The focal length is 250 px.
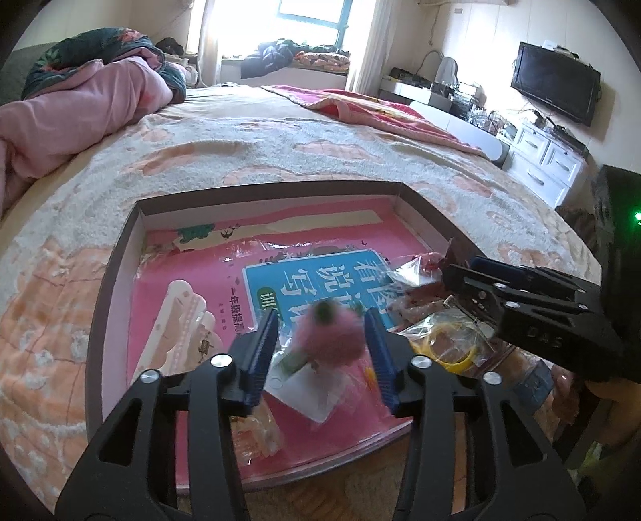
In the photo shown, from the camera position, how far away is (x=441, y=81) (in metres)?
2.029

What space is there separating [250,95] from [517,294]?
1223mm

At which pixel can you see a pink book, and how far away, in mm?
[341, 241], 236 mm

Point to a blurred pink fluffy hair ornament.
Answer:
(329, 333)

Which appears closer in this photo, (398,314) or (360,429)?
(360,429)

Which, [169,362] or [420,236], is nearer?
[169,362]

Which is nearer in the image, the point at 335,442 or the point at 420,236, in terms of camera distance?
the point at 335,442

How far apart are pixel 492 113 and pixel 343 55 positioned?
175.8 centimetres

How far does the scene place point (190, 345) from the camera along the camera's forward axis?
0.109 meters

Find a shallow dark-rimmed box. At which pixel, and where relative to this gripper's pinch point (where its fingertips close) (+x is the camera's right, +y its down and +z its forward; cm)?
(120, 257), offset (-14.7, -3.4, 0.9)

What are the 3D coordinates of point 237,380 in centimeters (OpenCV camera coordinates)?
(-2.7, 4.0, 7.0)

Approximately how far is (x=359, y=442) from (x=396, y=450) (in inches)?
0.93

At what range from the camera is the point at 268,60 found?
1888 mm

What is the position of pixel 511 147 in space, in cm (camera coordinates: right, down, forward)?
(132.8, -74.9, 120.5)

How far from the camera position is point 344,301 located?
0.178 meters

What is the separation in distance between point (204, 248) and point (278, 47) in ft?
9.064

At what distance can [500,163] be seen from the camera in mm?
1306

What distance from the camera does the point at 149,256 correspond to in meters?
0.179

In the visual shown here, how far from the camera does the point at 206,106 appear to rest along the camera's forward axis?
669 millimetres

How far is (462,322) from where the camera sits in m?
0.142
